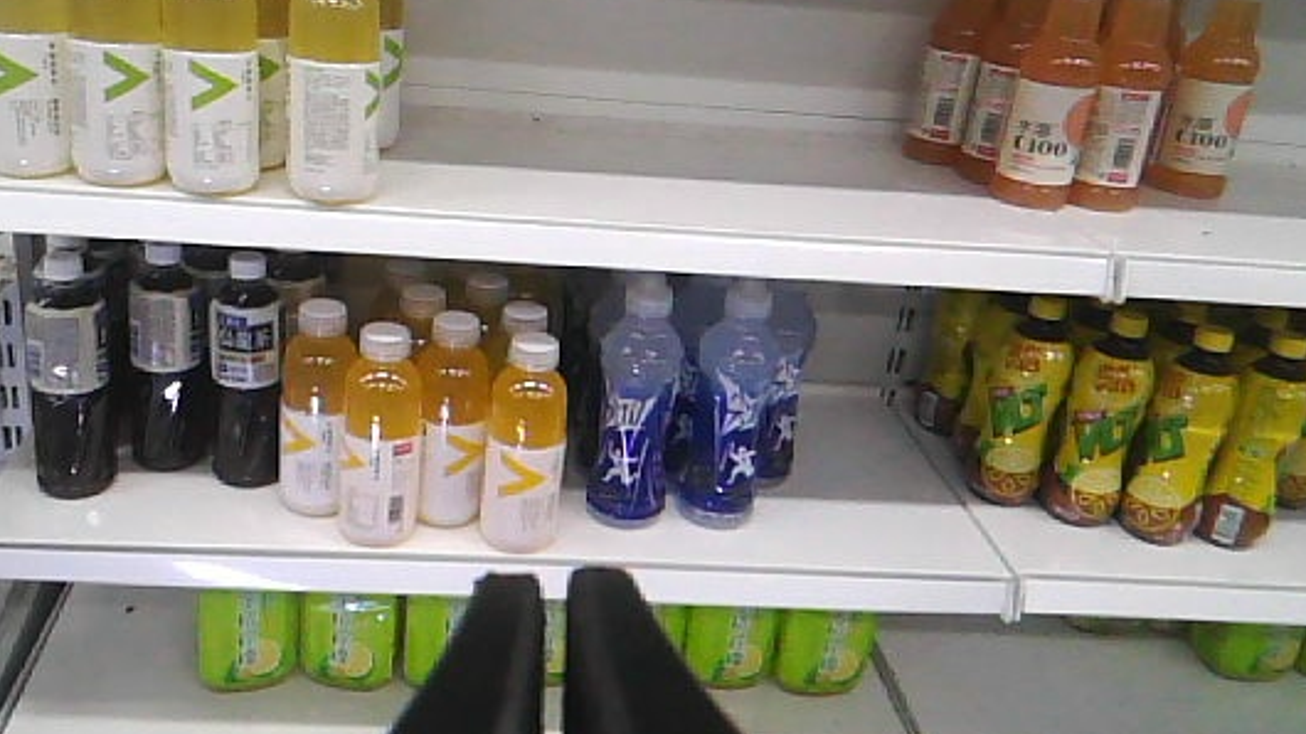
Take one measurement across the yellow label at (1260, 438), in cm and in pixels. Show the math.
Actual span ≈ 11.9 cm
Opposite edges: (1237, 501), (1282, 379)
Span in pixels = √((1282 − 1237)² + (501 − 379)²) = 130 px
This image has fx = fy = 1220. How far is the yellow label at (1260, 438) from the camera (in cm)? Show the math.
Distance = focal length × actual span / span in pixels = 1220 × 11.9 / 130 = 111.7 cm
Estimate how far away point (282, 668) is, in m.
1.032
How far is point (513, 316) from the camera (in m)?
0.915
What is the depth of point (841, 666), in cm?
107.1
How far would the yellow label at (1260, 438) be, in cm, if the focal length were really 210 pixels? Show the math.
Distance = focal length × actual span / span in pixels = 210 × 11.9 / 130 = 19.2 cm
